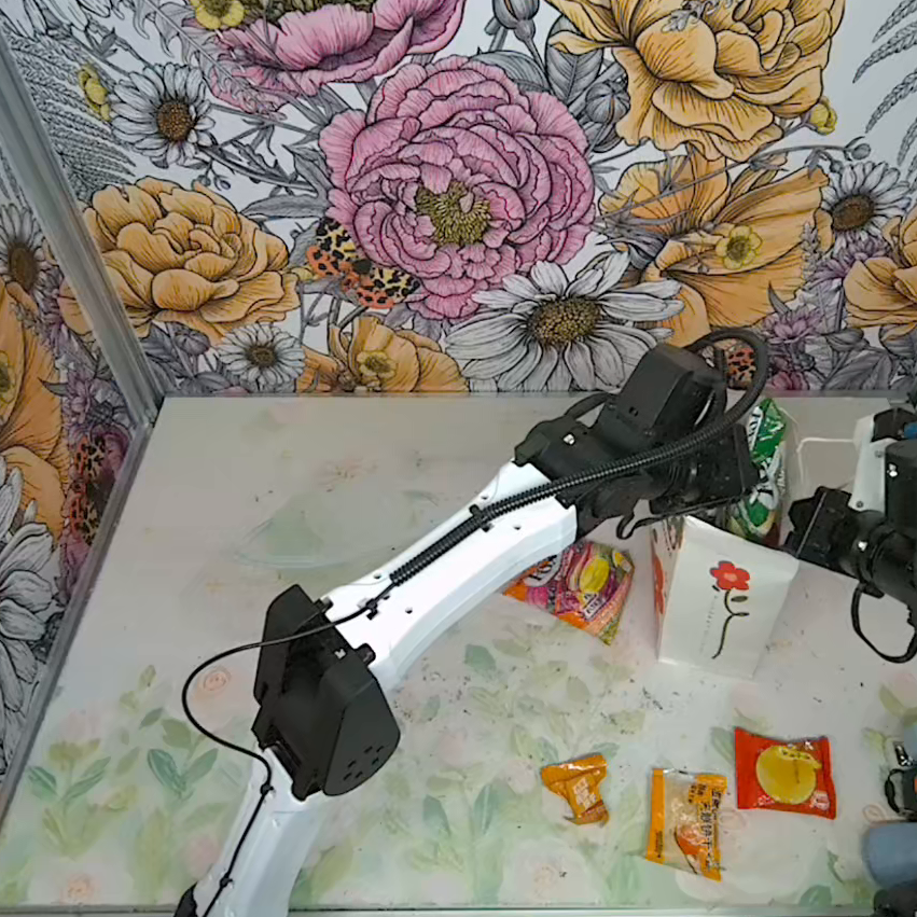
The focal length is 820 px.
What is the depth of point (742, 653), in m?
0.907
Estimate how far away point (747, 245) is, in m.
1.077
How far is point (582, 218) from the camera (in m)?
1.040
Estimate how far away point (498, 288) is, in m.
1.116
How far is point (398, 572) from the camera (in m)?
0.534
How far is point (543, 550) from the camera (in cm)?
57.9
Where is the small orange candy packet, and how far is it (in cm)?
(578, 780), 85.5 cm
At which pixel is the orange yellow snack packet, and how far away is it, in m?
(684, 810), 0.836 m
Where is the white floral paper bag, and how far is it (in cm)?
(718, 592), 82.0 cm
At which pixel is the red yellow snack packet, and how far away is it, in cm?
(795, 776), 86.3 cm
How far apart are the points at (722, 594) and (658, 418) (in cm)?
28.1
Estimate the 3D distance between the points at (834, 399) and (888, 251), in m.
0.257
